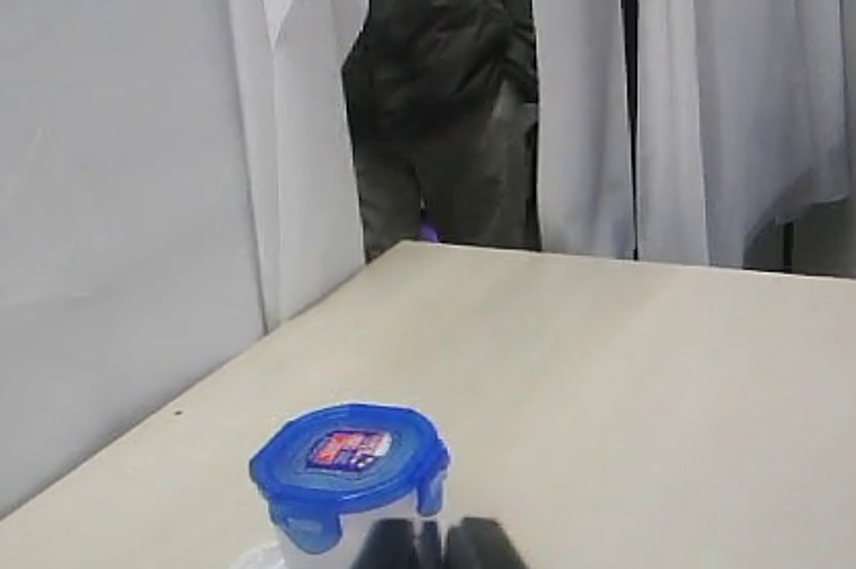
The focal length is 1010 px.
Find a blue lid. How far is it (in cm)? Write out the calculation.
Pixel: (355, 456)
Opposite edges: (268, 500), (440, 440)
Apparent span = √((440 − 268)² + (500 − 440)²) = 182 px
Actual span ≈ 8.2 cm
Depth = focal length × actual span ÷ apparent span = 1010 × 8.2 ÷ 182 = 45.5 cm
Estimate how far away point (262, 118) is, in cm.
97.1
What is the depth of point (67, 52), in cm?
77.4
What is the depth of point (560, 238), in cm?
119.9
